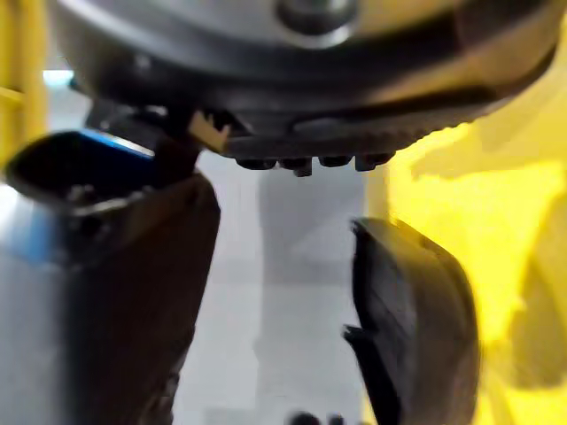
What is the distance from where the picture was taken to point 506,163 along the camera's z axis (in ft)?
0.40

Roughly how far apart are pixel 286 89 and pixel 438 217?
0.17 metres

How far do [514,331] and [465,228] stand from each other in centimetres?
5.7

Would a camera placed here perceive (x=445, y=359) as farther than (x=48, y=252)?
Yes

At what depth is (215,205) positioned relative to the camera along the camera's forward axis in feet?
0.24

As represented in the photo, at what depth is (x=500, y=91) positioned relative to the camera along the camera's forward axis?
0.05m

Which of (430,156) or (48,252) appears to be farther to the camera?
(430,156)

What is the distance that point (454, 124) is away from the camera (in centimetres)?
6.2

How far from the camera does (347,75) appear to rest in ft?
0.16

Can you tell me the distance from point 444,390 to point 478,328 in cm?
3.6

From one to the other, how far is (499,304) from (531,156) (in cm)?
6.7

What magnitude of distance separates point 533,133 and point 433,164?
0.09m

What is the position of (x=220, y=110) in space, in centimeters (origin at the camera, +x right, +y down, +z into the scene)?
(-1.4, -2.2, 5.4)

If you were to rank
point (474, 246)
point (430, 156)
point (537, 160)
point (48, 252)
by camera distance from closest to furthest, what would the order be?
point (48, 252) → point (537, 160) → point (474, 246) → point (430, 156)

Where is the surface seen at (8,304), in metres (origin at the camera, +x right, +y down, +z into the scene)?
(-0.043, 0.013, 0.040)

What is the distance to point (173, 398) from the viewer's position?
7.5 centimetres

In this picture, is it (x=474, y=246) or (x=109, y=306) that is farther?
(x=474, y=246)

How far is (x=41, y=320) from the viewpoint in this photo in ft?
0.14

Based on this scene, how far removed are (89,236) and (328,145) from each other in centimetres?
5.8

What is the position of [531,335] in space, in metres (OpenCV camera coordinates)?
(0.097, 0.048, 0.107)

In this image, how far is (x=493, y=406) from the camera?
0.13 m

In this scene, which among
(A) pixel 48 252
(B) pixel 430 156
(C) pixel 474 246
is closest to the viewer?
(A) pixel 48 252

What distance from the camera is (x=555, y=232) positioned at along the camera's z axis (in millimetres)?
97
